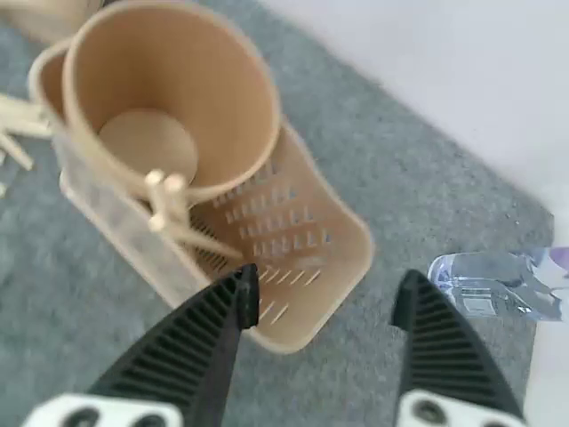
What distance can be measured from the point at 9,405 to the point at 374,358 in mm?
283

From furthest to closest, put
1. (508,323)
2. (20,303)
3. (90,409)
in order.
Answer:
(508,323)
(20,303)
(90,409)

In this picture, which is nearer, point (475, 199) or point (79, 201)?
point (79, 201)

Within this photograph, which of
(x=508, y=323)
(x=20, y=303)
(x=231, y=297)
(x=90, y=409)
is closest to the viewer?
(x=90, y=409)

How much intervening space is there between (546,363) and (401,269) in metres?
0.226

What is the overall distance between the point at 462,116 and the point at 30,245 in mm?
408

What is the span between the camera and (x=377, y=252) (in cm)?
39.7

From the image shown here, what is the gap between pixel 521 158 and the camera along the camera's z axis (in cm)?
45.8

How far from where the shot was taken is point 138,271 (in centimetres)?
29.0

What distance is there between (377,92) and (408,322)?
37.3cm

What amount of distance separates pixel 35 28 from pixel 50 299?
182 mm

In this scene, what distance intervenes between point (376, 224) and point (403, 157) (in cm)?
8.7

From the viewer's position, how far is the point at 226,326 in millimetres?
104

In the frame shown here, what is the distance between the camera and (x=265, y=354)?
0.325m

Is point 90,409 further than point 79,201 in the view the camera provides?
No

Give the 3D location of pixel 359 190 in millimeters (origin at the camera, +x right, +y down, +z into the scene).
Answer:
(66, -23, 401)

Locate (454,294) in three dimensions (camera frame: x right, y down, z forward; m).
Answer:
(0.157, 0.079, 0.393)

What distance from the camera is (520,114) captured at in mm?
400

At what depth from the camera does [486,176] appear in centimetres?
49.9

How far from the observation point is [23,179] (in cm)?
26.7

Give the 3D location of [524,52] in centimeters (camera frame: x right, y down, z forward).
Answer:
(19.4, -13.6, 33.8)

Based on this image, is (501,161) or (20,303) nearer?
(20,303)

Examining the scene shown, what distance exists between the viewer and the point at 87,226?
0.279 meters
